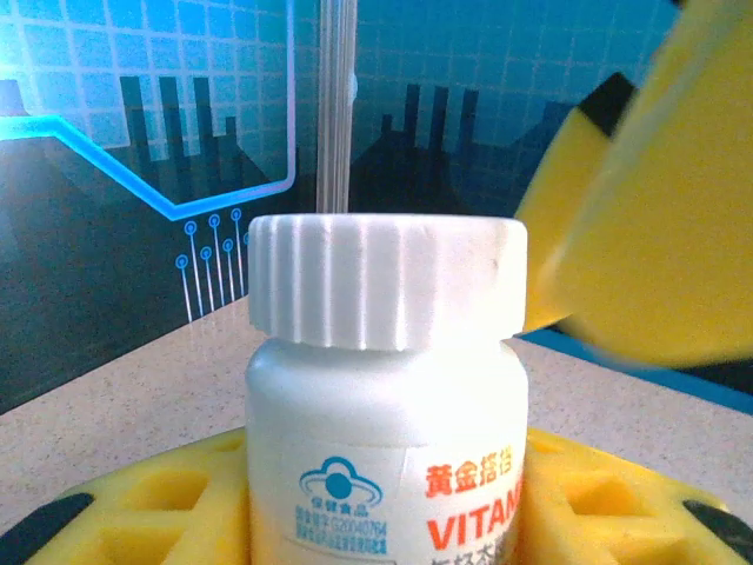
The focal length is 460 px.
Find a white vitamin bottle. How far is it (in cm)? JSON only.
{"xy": [386, 412], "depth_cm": 5.2}
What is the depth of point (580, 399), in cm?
50.6
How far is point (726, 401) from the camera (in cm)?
53.5
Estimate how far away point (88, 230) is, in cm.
45.7
